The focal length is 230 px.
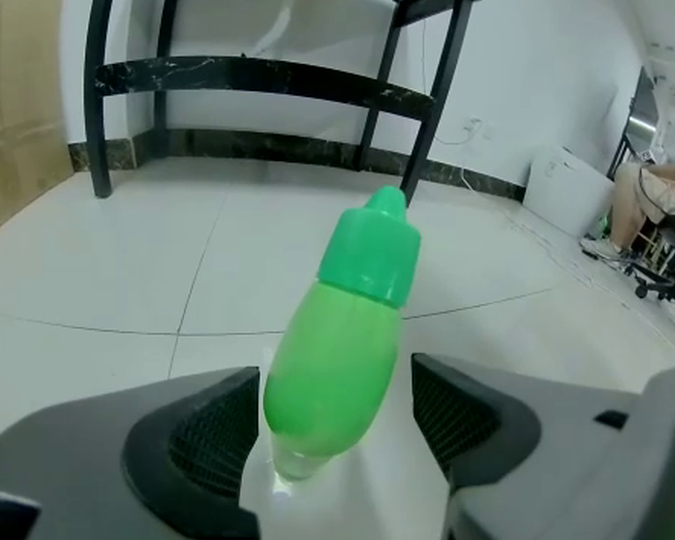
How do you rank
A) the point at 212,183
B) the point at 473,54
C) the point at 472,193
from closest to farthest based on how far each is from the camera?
the point at 212,183
the point at 473,54
the point at 472,193

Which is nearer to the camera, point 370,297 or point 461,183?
point 370,297

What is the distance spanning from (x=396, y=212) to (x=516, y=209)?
1665 millimetres

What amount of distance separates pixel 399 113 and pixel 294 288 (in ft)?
1.72

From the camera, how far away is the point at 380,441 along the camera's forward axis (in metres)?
0.20

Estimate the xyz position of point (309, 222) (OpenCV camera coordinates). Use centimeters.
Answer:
(-6.7, -11.3, 53.8)

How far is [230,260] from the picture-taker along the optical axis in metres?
0.37

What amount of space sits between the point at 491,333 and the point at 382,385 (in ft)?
1.27

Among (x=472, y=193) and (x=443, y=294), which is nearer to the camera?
(x=443, y=294)

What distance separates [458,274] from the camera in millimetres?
483

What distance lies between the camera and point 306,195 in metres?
0.68

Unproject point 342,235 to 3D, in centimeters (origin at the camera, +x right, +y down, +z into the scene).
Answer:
(0.2, -1.0, 6.7)

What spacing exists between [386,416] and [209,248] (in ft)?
1.26

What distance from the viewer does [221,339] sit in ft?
0.84

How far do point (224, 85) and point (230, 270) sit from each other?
0.41 m

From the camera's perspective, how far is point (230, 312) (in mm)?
293

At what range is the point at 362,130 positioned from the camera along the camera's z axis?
952 millimetres

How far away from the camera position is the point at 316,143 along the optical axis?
3.098 feet

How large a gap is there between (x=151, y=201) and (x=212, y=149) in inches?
19.70

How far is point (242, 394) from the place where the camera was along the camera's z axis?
7.4 centimetres

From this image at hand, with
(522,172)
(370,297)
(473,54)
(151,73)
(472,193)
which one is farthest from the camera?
(522,172)

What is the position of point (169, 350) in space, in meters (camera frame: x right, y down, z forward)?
(-0.194, 0.097, 0.228)

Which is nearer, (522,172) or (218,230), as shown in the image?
(218,230)
